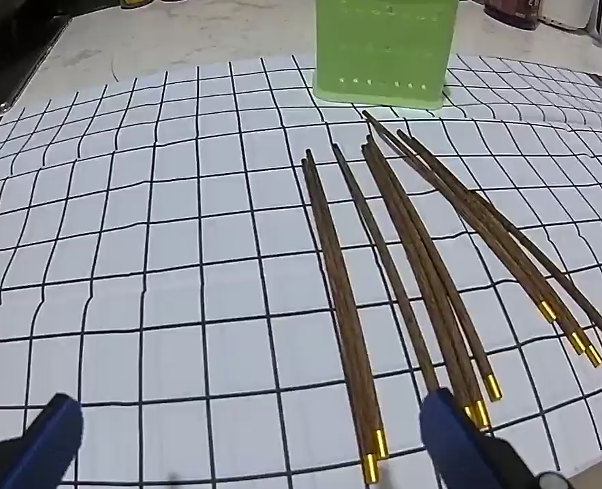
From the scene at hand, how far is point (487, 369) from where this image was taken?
0.231 metres

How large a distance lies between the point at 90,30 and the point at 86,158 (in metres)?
0.464

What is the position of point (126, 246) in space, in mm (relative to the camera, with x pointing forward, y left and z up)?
(288, 127, 0)

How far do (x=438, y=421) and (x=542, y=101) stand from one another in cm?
50.6

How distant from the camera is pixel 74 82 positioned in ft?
1.600

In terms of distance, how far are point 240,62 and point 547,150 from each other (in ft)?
1.223

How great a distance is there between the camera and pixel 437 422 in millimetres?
104

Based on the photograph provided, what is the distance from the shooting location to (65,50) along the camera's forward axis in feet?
1.913

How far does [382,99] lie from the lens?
0.419 m

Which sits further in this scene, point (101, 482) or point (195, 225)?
point (195, 225)

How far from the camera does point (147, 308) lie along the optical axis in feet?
0.832

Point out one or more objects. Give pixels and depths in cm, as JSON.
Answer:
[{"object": "green holder", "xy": [385, 28], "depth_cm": 35.8}]

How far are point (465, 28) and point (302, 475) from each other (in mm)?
715

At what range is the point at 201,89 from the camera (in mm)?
442

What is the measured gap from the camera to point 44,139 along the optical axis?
0.385 m

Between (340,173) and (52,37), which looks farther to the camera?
(52,37)

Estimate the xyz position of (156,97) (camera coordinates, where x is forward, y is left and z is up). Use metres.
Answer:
(0.432, 0.158, 0.168)

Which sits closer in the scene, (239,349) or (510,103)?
(239,349)
